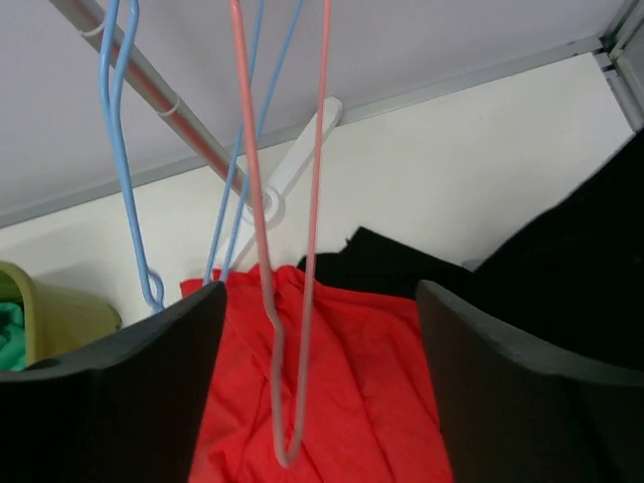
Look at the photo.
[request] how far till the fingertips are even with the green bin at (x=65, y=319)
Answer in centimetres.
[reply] About 13.7 cm, forward only.
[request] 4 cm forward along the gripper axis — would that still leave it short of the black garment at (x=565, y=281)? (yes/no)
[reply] yes
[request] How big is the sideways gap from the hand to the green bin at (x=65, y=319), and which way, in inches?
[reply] It comes to 11.6 in left.
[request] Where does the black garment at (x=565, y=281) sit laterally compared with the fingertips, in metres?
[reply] Maybe 0.180 m right.
